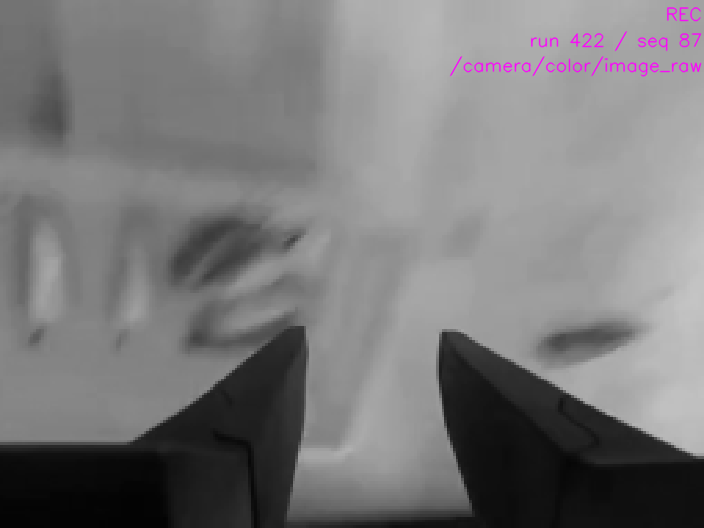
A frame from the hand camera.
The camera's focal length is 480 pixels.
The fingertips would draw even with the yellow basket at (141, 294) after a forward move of 8 cm.
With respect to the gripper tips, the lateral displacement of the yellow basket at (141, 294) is 9 cm left.
